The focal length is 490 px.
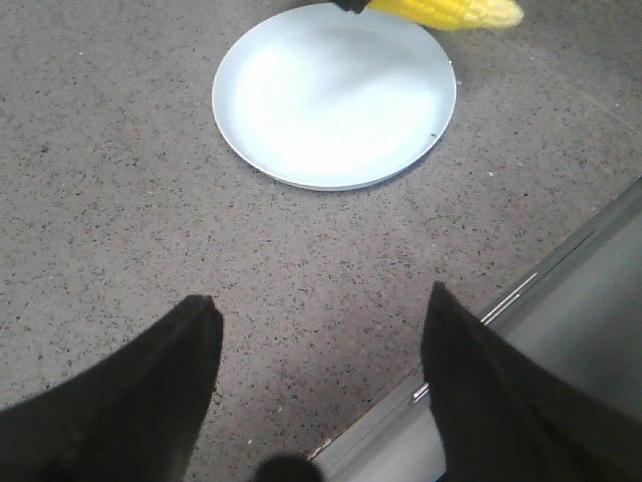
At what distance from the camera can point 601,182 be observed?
0.34 meters

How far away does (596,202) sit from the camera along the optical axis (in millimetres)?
334

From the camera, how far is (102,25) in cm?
45.0

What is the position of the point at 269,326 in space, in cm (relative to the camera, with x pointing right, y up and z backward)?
(-3.2, -6.7, -30.4)

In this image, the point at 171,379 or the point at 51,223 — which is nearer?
the point at 171,379

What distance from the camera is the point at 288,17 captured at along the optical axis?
1.364 ft

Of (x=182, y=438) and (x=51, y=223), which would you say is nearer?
(x=182, y=438)

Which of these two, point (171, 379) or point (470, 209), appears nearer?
point (171, 379)

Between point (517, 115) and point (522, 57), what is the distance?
0.06 m

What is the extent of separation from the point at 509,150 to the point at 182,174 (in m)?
0.24

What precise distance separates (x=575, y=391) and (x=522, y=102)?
0.34 meters

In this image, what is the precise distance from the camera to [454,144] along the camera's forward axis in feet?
1.19

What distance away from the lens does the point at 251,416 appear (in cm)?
27.9

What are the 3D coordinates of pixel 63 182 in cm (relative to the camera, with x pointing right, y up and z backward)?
(-19.0, 2.7, -36.6)

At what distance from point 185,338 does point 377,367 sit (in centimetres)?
21.0

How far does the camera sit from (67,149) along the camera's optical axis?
38.1 centimetres

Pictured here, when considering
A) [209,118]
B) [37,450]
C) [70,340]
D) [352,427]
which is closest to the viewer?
[37,450]

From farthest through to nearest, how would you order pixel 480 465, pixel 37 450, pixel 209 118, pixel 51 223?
pixel 209 118 → pixel 51 223 → pixel 480 465 → pixel 37 450

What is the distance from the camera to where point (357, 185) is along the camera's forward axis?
33.0cm

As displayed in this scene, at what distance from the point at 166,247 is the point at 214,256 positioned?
0.04m

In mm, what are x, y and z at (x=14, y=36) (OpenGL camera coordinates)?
(-280, 165, -450)

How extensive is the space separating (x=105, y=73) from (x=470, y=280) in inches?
13.32

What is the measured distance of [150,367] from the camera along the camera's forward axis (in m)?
0.08
